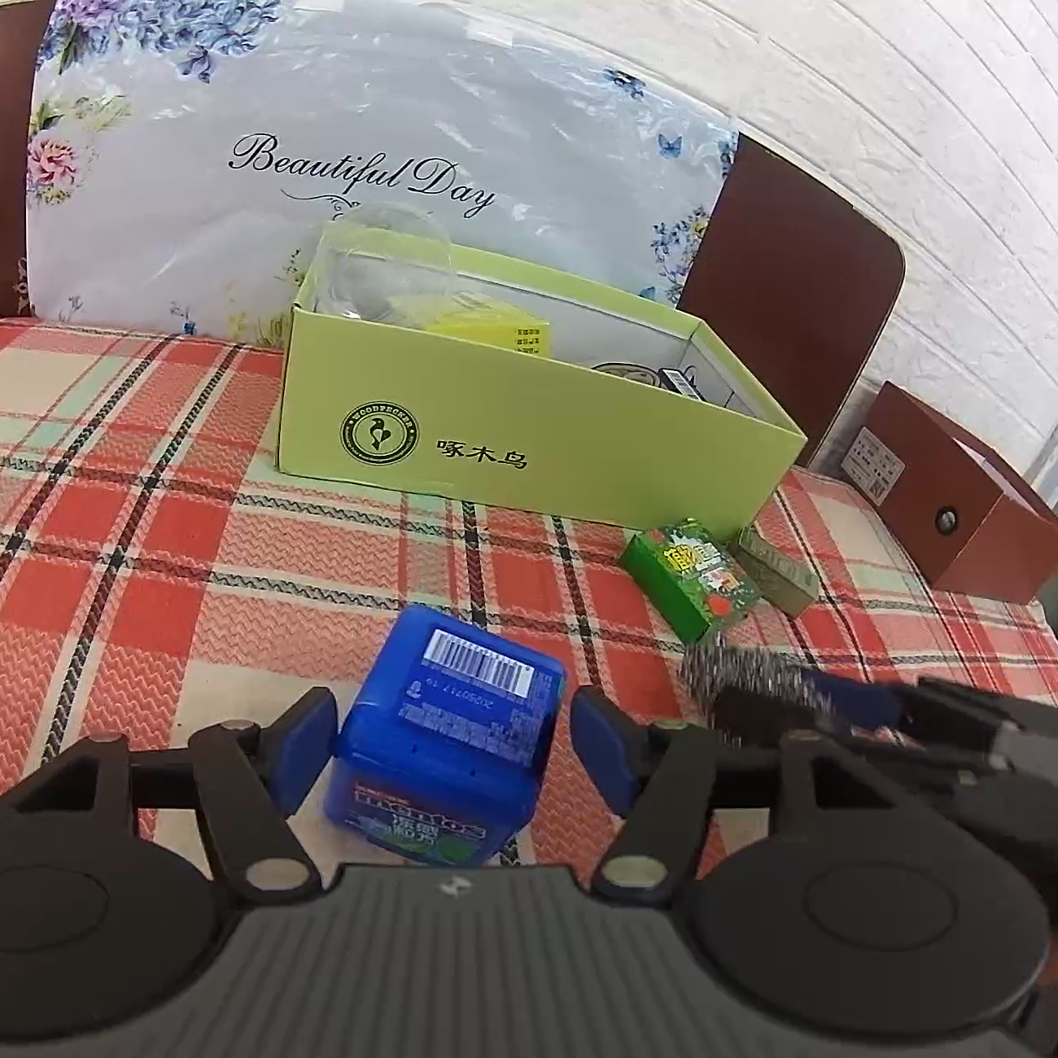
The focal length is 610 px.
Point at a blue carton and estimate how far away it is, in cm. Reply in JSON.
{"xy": [447, 732], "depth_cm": 13.2}
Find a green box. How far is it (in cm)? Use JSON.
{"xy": [383, 405], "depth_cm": 26.4}
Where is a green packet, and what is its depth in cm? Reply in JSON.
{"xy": [687, 574], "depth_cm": 28.9}
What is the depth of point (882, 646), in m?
0.33
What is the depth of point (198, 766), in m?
0.08
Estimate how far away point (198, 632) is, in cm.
20.9
